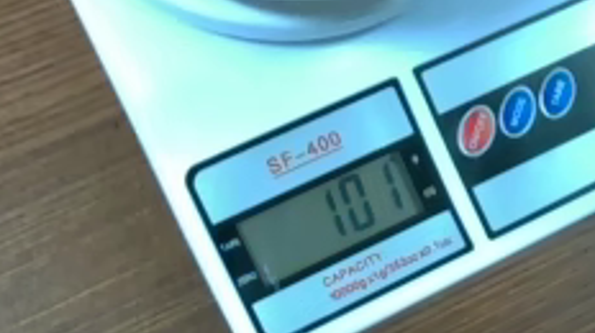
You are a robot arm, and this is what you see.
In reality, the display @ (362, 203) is 0.8 inches wide.
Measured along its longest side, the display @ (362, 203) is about 2.0 inches.
